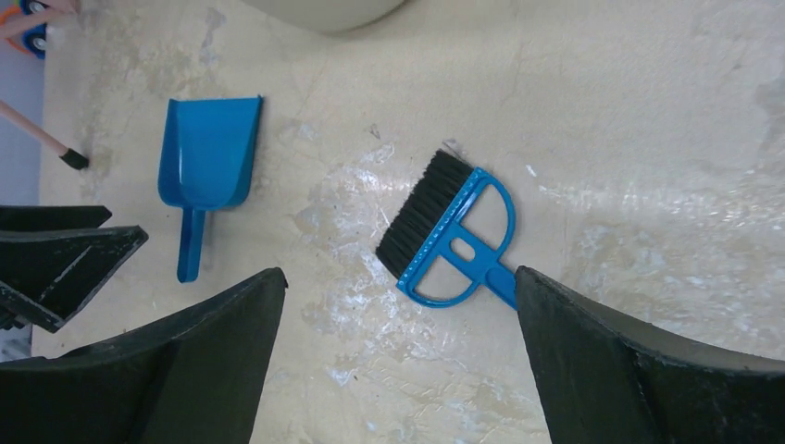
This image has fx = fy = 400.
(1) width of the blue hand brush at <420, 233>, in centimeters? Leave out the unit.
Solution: 9.4
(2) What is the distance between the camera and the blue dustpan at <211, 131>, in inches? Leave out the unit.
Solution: 15.8
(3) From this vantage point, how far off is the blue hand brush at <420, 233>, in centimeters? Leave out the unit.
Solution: 29.8
